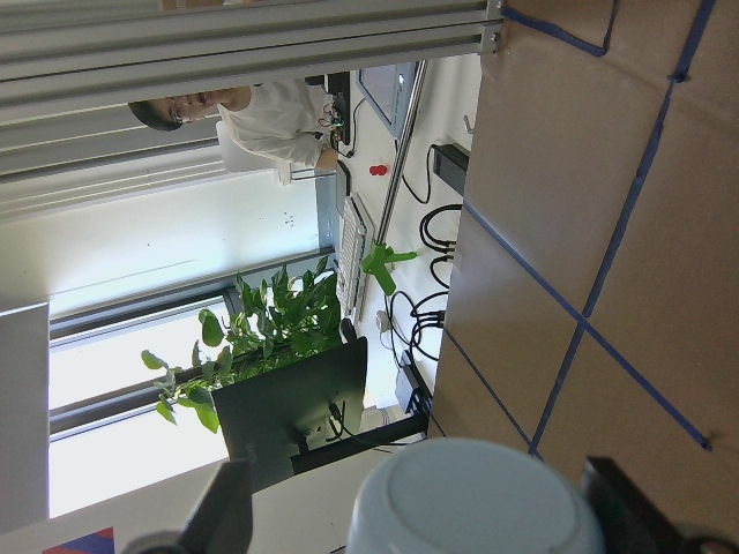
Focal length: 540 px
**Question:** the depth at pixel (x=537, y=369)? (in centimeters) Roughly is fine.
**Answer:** Estimated at 66 centimeters.

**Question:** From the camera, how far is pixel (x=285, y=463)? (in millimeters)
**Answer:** Maybe 1214 millimeters.

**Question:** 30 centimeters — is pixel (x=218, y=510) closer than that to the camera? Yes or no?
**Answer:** yes

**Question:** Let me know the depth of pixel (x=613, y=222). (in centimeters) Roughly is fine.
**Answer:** Roughly 48 centimeters from the viewpoint.

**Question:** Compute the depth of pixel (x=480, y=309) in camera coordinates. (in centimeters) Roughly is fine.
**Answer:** The camera is 75 centimeters from pixel (x=480, y=309).

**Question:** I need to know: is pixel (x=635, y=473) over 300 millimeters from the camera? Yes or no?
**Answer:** yes

